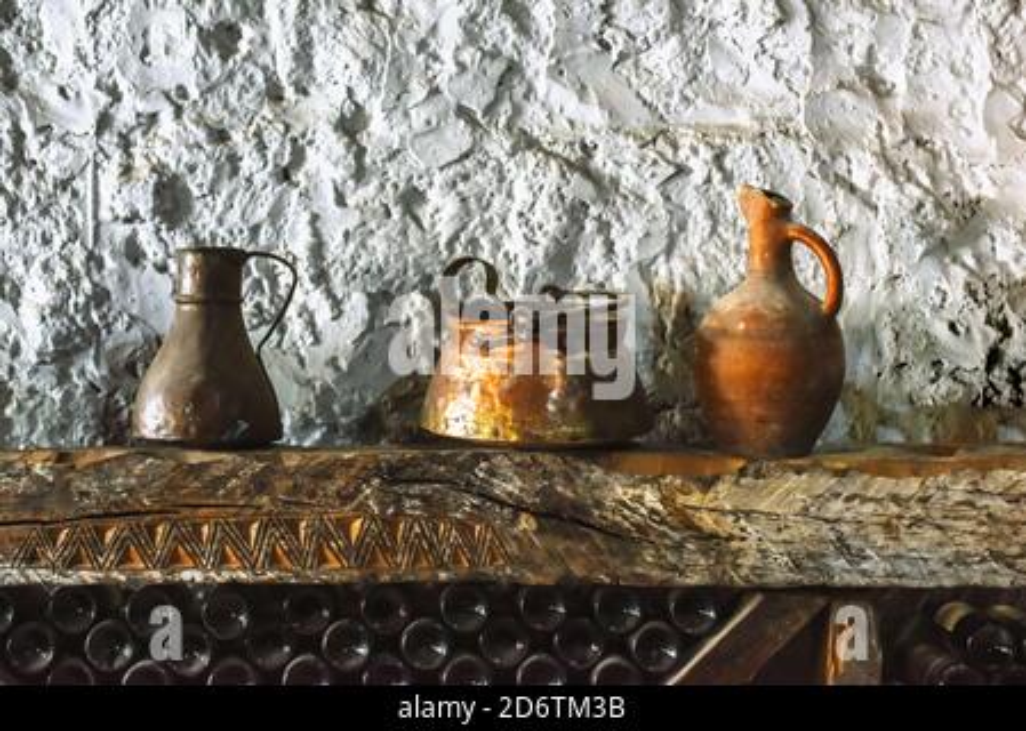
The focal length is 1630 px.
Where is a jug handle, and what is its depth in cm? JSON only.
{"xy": [289, 295], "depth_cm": 220.5}
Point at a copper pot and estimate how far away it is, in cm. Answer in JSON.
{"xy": [540, 389], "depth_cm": 207.3}
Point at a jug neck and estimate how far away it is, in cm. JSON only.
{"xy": [766, 231], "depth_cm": 212.0}
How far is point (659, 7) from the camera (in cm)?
232.2
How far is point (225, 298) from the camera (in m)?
2.14
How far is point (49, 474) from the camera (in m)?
2.05
